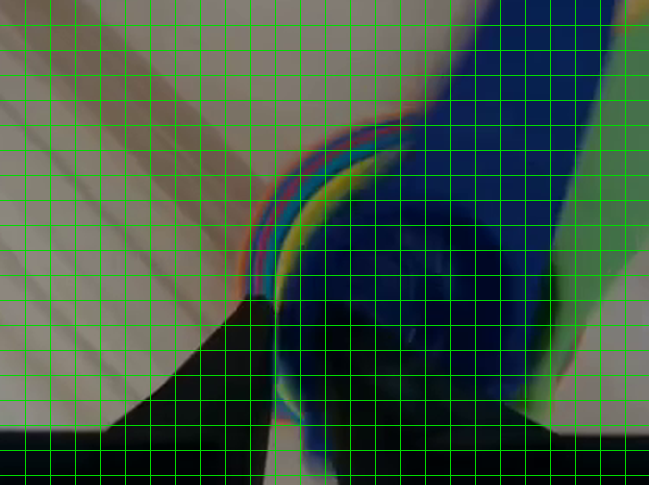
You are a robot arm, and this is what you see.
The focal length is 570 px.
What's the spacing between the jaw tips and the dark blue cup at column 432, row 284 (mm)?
32 millimeters.
